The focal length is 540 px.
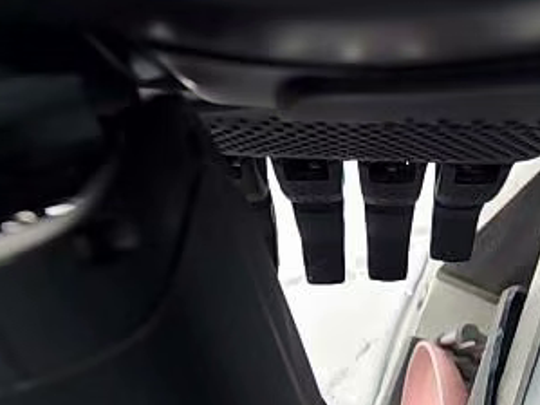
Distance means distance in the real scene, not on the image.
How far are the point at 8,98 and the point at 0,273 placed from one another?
0.050ft

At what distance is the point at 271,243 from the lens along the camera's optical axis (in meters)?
0.148

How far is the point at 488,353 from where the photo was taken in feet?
0.581

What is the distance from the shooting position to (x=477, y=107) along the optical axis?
0.193ft

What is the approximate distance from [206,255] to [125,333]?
10 millimetres

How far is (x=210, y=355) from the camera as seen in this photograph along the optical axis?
0.181ft

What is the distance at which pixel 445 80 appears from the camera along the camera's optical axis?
5.6cm

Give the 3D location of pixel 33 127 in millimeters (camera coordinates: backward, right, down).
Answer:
(-53, -20, -6)

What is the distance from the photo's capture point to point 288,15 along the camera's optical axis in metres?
0.051

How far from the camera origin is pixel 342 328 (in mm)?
633

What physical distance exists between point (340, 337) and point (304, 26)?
0.610 m

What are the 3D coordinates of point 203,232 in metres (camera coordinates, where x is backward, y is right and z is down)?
(-0.056, -0.006, 0.003)

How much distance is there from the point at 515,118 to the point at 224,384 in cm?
4.5

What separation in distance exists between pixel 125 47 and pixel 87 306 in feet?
0.081

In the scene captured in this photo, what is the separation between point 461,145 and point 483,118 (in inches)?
0.93

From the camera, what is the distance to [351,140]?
0.085 m

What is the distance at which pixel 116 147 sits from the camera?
54mm

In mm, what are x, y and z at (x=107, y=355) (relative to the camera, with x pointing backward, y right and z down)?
(-50, -14, 13)
